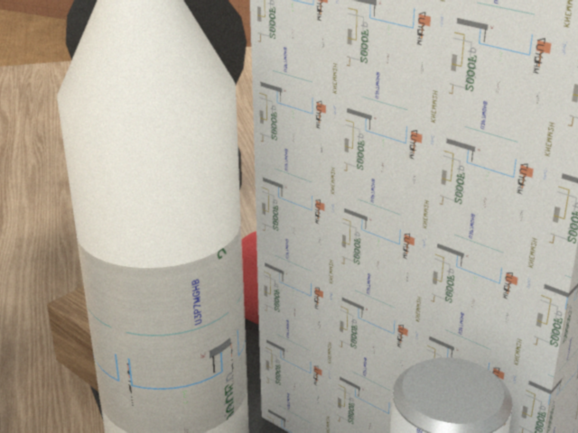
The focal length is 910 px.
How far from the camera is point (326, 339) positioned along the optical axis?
1.681 ft

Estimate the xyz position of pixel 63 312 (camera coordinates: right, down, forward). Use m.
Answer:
(-0.149, 0.064, 0.603)

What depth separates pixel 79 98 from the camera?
1.392 feet

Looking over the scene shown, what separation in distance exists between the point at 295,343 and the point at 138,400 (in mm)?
96

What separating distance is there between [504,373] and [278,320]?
147 millimetres

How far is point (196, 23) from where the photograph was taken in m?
0.438

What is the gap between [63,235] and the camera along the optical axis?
30.88 inches

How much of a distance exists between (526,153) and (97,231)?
0.210 m

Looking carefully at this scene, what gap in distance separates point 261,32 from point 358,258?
126 mm

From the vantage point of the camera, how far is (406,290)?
1.501 ft

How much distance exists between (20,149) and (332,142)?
0.571 m

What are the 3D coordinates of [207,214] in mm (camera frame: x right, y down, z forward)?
(-41, -1, 452)

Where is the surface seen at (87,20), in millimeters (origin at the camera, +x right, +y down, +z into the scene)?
(-170, -166, 767)

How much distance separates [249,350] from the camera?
64.4 cm

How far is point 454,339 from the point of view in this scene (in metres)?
0.450

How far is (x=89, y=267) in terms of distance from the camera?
1.548 feet

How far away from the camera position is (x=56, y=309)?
606mm
